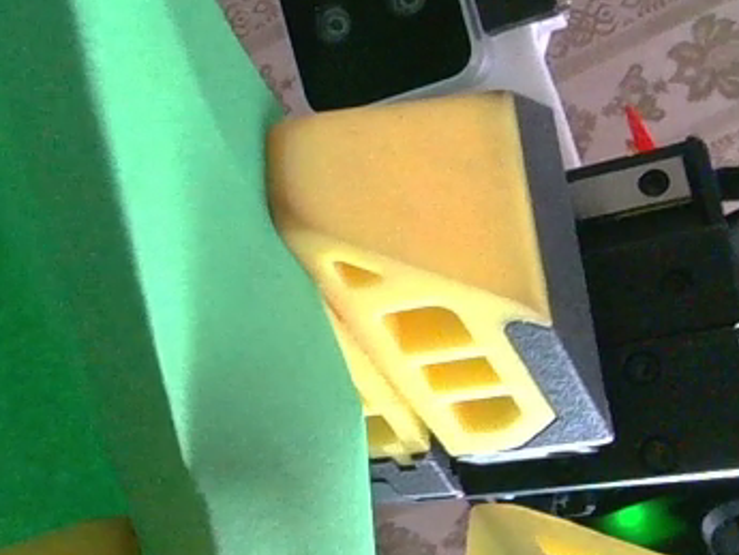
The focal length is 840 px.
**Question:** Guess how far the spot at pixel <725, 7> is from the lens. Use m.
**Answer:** Roughly 0.639 m.

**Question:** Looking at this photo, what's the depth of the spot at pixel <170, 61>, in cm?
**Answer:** It's 8.0 cm away.

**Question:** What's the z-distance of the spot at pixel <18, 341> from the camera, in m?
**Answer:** 0.101 m from the camera.

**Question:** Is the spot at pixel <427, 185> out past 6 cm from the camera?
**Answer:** yes

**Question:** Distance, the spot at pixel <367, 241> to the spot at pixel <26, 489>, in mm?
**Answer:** I get 53 mm.

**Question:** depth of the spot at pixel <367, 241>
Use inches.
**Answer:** About 4.0 in from the camera.

